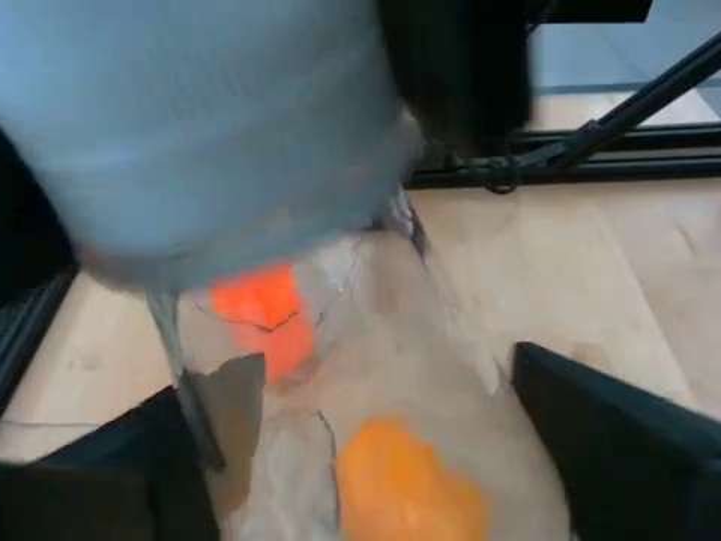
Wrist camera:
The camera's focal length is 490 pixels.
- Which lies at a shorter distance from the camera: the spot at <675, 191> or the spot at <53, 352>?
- the spot at <53, 352>
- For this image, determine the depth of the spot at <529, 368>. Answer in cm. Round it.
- about 10 centimeters
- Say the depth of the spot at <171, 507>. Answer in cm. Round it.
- about 6 centimeters
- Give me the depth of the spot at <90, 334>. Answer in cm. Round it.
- about 42 centimeters
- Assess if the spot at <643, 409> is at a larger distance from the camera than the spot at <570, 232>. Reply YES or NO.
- NO
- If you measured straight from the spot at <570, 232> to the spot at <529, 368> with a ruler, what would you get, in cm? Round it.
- about 41 centimeters
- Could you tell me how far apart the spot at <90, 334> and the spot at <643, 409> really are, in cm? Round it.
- about 45 centimeters
